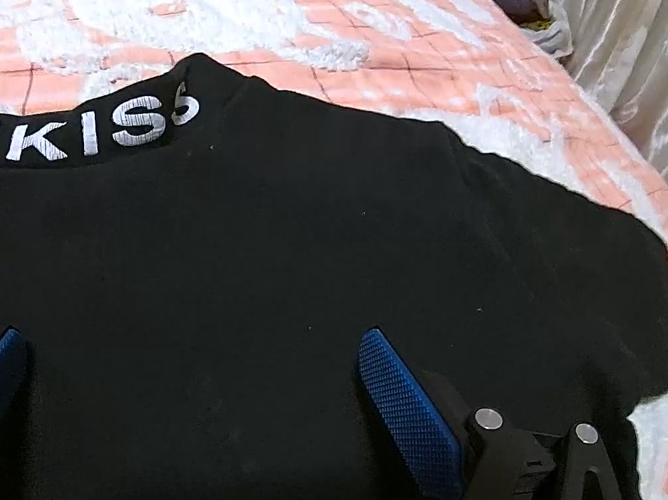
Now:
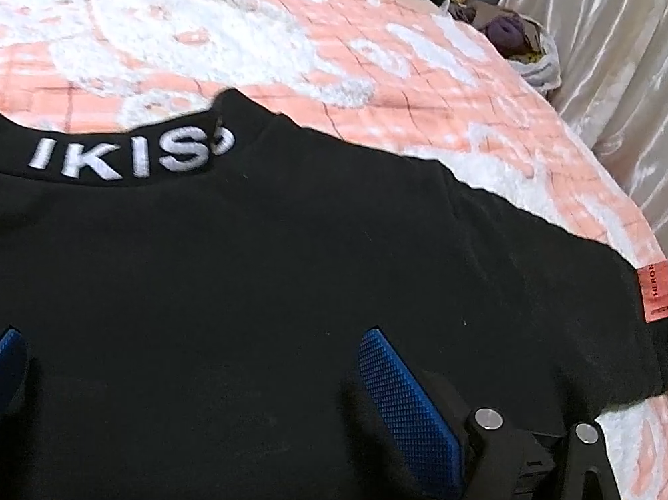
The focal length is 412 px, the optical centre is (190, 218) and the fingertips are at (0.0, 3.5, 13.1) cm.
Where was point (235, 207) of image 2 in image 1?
[198, 182]
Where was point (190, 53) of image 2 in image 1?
[165, 25]
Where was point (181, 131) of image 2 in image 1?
[134, 102]
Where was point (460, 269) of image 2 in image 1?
[470, 244]
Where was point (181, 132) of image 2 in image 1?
[133, 102]
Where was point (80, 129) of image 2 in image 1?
[36, 110]
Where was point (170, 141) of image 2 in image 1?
[122, 113]
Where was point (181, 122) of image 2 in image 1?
[135, 91]
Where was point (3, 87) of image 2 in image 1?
out of view
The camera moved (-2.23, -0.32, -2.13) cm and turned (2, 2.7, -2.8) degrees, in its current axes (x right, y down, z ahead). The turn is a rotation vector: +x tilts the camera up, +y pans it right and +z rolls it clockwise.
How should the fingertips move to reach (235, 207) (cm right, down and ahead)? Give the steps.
Same point in image 1: (198, 182)
Lens distortion: small
Without the rotation = (198, 182) rotated by (-2, -2.7, 2.8) degrees = (180, 196)
Shift in x = 180 − 235 = -55 px
Pixels from centre = 180 − 190 = -10 px
Depth = (focal length × move right − pixels from centre × move ahead) / shift = (412 × (-2.23) − (-10) × (-2.13)) / (-55) = (-918.76 − 21.3) / (-55) = -940.06 / (-55) = 17.1 cm
Right of the camera = (x − centre x) × depth / focal length = (235 − 190) × 17.1 / 412 = 1.9 cm
Down from the camera = (y − centre y) × depth / focal length = (207 − 218) × 17.1 / 412 = -0.5 cm
Offset = (right, down, depth) − fingertips = (1.9, -0.5, 17.1) − (0.0, 3.5, 13.1) = (1.9, -4.0, 4.0) cm
Between the fingers? no
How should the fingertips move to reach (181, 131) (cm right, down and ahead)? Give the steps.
Same point in image 1: (134, 102)
Lens distortion: small
Without the rotation = (134, 102) rotated by (-2, -2.7, 2.8) degrees = (120, 114)
Shift in x = 120 − 181 = -61 px
Pixels from centre = 120 − 190 = -70 px
Depth = (focal length × move right − pixels from centre × move ahead) / shift = (412 × (-2.23) − (-70) × (-2.13)) / (-61) = (-918.76 − 149.1) / (-61) = -1067.86 / (-61) = 17.5 cm
Right of the camera = (x − centre x) × depth / focal length = (181 − 190) × 17.5 / 412 = -0.4 cm
Down from the camera = (y − centre y) × depth / focal length = (131 − 218) × 17.5 / 412 = -3.7 cm
Offset = (right, down, depth) − fingertips = (-0.4, -3.7, 17.5) − (0.0, 3.5, 13.1) = (-0.4, -7.2, 4.4) cm
Between the fingers? no
